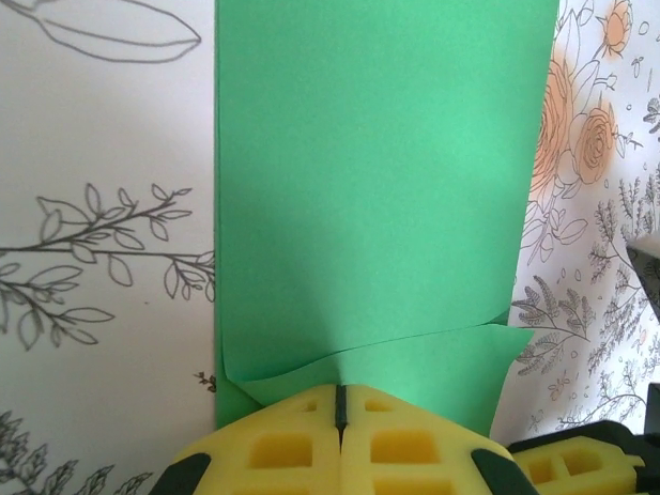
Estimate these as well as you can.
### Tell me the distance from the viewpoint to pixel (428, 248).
4.1 inches.

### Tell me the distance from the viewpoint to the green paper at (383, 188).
3.6 inches.

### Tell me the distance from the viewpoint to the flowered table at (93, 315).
2.4 inches.

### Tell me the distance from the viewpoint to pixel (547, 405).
6.6 inches.

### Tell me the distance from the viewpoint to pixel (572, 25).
4.9 inches.

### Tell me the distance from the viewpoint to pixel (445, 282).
4.3 inches.

